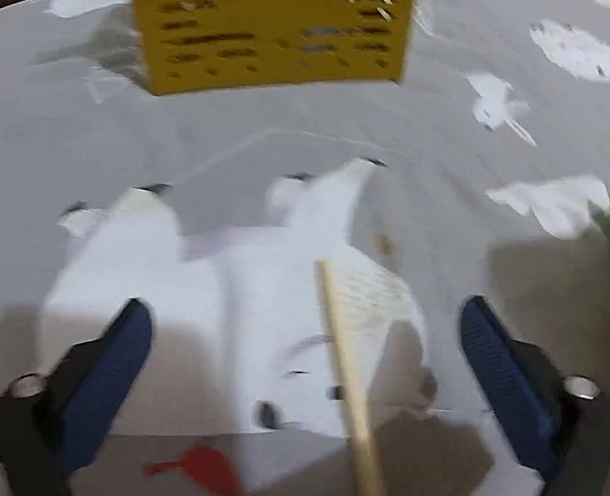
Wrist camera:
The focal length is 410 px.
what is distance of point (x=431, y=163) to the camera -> Around 19.1 cm.
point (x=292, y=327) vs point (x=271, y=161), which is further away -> Point (x=271, y=161) is the farther one.
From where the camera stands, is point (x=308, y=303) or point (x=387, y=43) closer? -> The closer one is point (x=308, y=303).
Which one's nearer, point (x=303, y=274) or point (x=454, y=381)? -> point (x=454, y=381)
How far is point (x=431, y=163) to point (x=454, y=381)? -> Close to 10.6 cm.
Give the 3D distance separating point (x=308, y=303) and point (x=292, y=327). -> The distance is about 1.1 cm.
